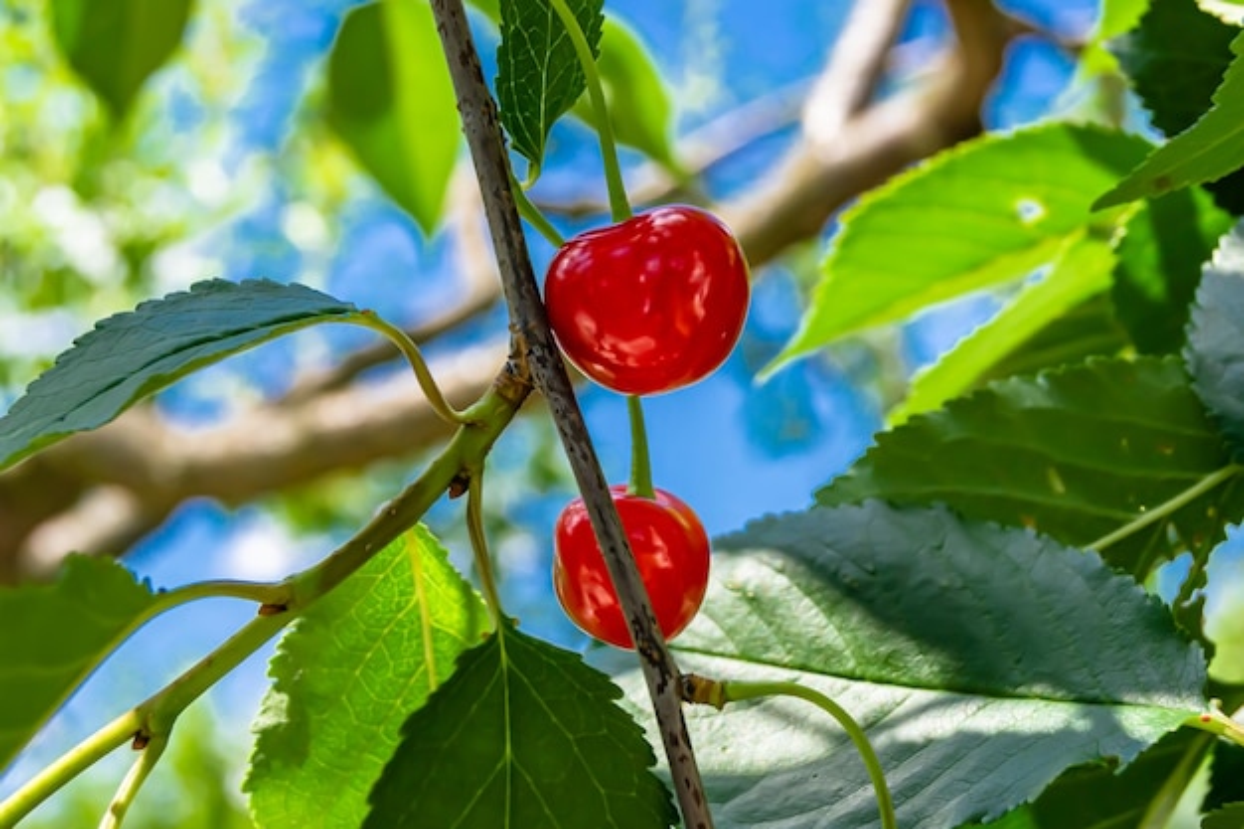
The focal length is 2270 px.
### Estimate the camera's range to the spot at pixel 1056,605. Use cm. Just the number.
24.2

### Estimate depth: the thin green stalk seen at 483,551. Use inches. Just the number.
8.4

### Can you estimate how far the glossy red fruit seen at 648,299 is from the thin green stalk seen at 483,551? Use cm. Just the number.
2.9

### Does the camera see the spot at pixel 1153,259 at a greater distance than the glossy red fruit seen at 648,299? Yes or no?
Yes

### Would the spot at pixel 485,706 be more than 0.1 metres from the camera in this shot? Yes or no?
Yes

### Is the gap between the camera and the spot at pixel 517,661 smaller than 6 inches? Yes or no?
No

